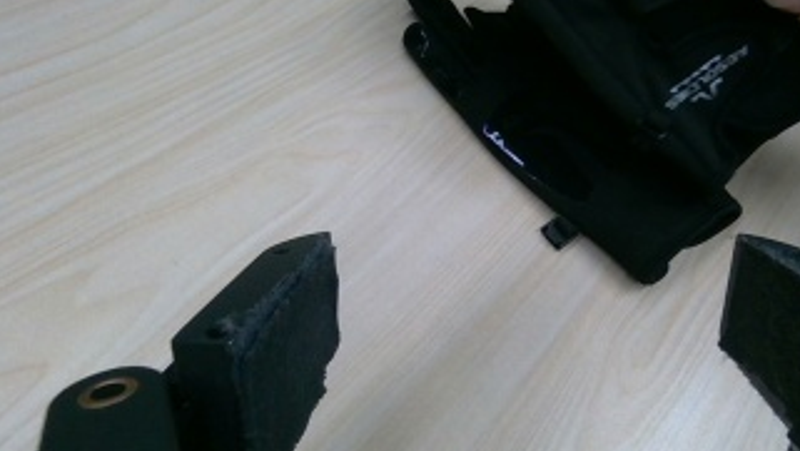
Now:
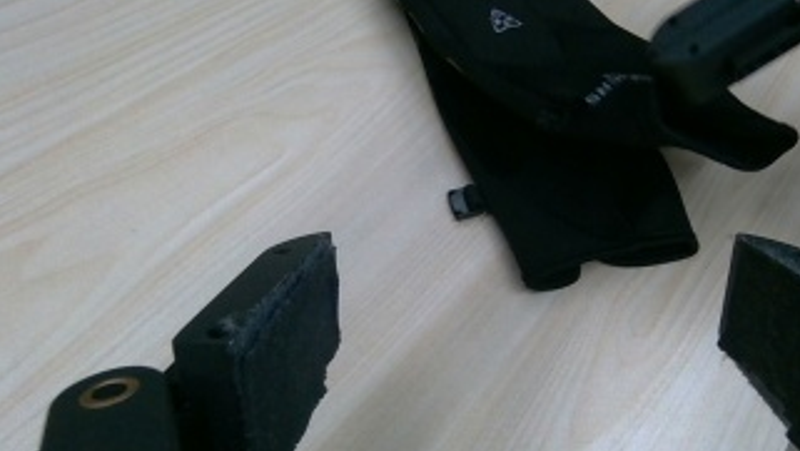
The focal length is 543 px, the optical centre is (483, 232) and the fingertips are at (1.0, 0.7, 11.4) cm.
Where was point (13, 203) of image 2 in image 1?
[68, 235]
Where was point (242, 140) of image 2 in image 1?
[275, 178]
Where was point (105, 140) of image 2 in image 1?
[151, 178]
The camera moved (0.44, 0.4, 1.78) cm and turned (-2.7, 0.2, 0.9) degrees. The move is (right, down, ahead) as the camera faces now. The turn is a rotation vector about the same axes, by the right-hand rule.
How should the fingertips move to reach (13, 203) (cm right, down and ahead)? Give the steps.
Match in image 1: (68, 235)
Lens distortion: small
Without the rotation = (68, 235) rotated by (2.7, -0.2, -0.9) degrees = (65, 216)
Disparity in x = 65 - 13 = 52 px
Pixels from centre = 65 - 483 = -418 px
Depth = (focal length · move right - pixels from centre · move ahead) / disparity = (543 · 0.44 - (-418) · 1.78) / 52 = (238.92 - (-744.04)) / 52 = 982.96 / 52 = 18.9 cm
Right of the camera ≈ -16.6 cm
Down from the camera ≈ -1.0 cm
Offset = (right, down, depth) - fingertips = (-16.6, -1.0, 18.9) - (1.0, 0.7, 11.4) = (-17.6, -1.7, 7.5) cm
Would the fingertips close on that exact spot? no
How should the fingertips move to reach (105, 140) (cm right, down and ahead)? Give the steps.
Match in image 1: (151, 178)
Lens distortion: small
Without the rotation = (151, 178) rotated by (2.7, -0.2, -0.9) degrees = (146, 157)
Disparity in x = 146 - 105 = 41 px
Pixels from centre = 146 - 483 = -337 px
Depth = (focal length · move right - pixels from centre · move ahead) / disparity = (543 · 0.44 - (-337) · 1.78) / 41 = (238.92 - (-599.86)) / 41 = 838.78 / 41 = 20.5 cm
Right of the camera = (x - centre x) · depth / focal length = (105 - 483) · 20.5 / 543 = -14.3 cm
Down from the camera = (y - centre y) · depth / focal length = (140 - 232) · 20.5 / 543 = -3.5 cm
Offset = (right, down, depth) - fingertips = (-14.3, -3.5, 20.5) - (1.0, 0.7, 11.4) = (-15.3, -4.2, 9.1) cm
Would the fingertips close on that exact spot? no
